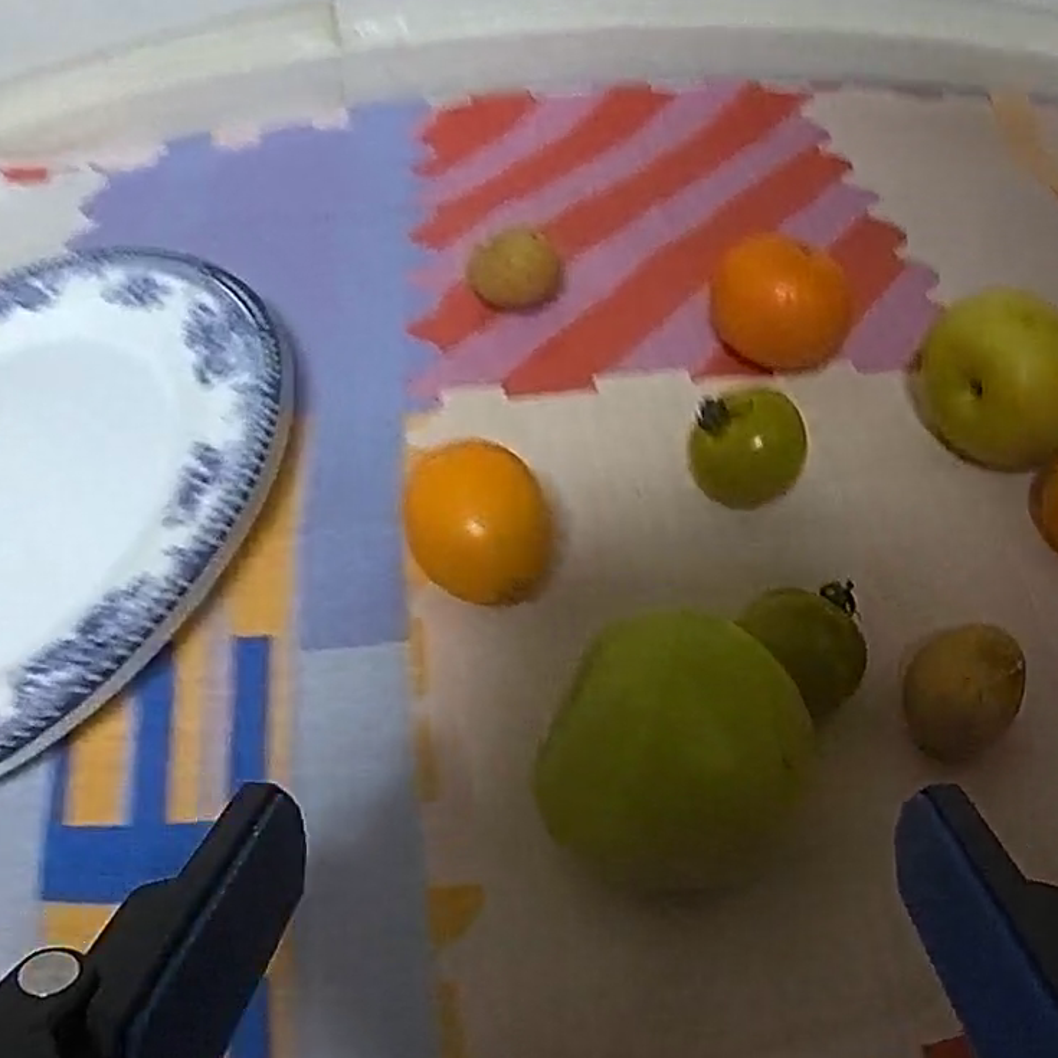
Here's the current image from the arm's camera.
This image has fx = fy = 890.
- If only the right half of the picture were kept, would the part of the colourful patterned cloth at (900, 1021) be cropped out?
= no
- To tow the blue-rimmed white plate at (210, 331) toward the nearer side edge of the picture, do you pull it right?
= no
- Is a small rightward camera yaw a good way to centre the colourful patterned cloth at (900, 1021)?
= yes
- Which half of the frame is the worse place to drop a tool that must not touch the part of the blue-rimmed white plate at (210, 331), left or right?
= left
